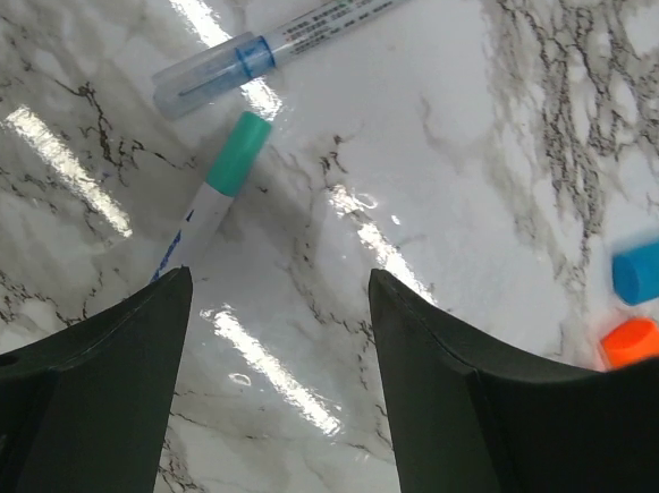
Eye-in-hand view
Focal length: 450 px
The side-to-side move that centers the gripper on the white pen at pixel (199,226) is 0.031m to the left.
Measured sideways from the fingers, the position of the orange cap at pixel (632,342) is 0.167m to the right.
The left/right gap between the gripper fingers and the green cap at pixel (229,172) measures 0.018m to the left.
The gripper's remaining advance to be level with the orange cap at pixel (632,342) is 0.011m.
